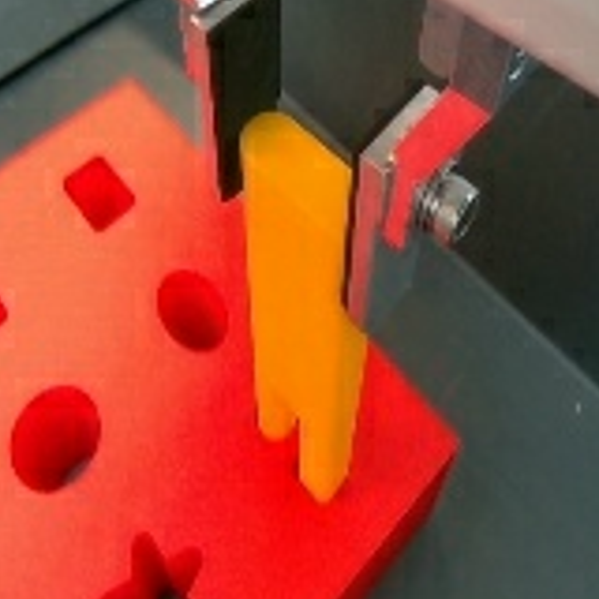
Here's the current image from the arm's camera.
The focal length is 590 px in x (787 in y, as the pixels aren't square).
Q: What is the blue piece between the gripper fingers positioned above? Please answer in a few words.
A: The piece is yellow-orange, not blue; it is above a red block.
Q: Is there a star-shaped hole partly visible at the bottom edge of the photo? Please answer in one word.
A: Yes
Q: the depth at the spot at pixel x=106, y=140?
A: 30.1 cm
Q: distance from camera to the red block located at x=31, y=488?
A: 23.4 cm
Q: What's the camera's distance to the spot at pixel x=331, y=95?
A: 36.8 cm
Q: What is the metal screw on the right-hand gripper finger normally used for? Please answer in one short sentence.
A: It is normally used to fasten parts together.
